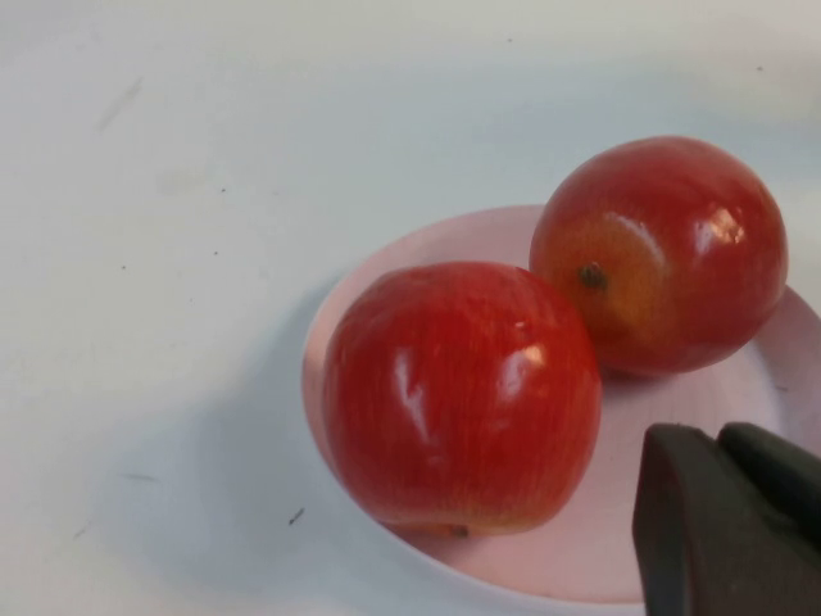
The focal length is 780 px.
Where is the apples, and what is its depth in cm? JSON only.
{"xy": [462, 392], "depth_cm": 19.1}
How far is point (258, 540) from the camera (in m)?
0.24
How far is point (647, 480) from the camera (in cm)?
11.0
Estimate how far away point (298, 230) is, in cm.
36.5
